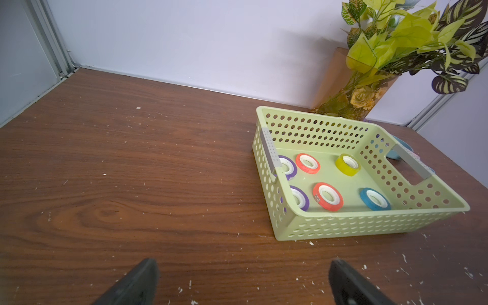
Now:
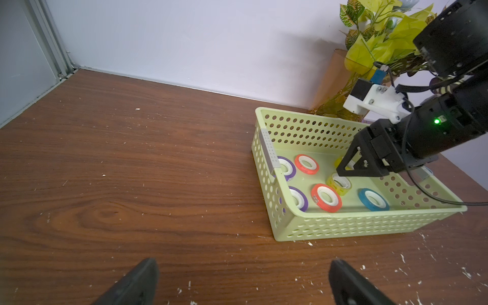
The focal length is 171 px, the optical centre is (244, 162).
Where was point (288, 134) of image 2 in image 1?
[289, 133]
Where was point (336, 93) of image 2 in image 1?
[338, 92]
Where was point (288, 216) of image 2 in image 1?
[289, 216]
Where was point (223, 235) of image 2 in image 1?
[224, 234]
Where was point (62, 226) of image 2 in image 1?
[63, 225]
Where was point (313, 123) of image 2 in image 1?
[315, 122]
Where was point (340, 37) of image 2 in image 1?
[342, 36]
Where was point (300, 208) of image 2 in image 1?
[301, 207]
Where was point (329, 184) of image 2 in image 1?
[330, 183]
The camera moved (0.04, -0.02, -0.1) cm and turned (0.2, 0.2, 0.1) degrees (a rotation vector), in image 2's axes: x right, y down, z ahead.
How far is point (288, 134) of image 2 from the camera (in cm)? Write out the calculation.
In image 1: (289, 133)
Lens distortion: small
Without the rotation = (289, 133) rotated by (-0.2, -0.2, -0.1) degrees = (288, 134)
Shift in x = 288 - 288 = 0 px, too small to triangulate
Depth ≈ 37.3 cm
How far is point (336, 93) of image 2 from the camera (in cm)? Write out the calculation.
In image 1: (338, 92)
Lens distortion: small
Without the rotation = (338, 92) rotated by (-0.2, -0.2, -0.1) degrees = (337, 93)
Shift in x = 337 - 336 = 1 px, too small to triangulate
Depth ≈ 46.8 cm
